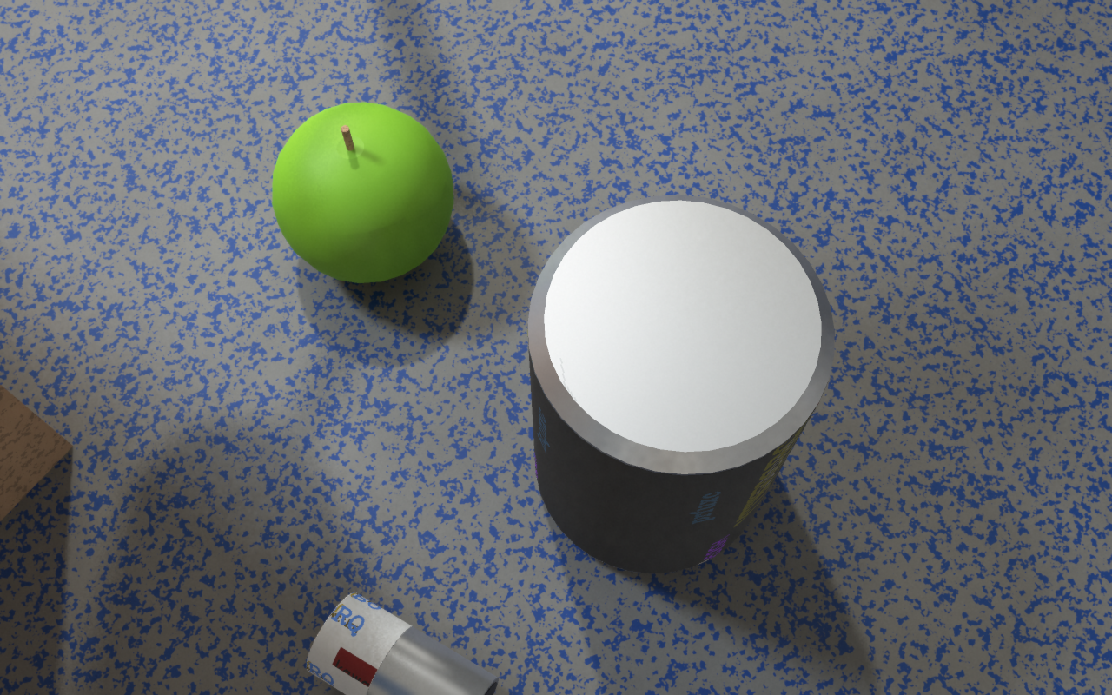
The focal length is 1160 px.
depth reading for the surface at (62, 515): 15 inches.
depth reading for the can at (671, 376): 11 inches.
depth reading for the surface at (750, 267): 11 inches.
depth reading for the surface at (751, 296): 11 inches.
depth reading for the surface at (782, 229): 16 inches.
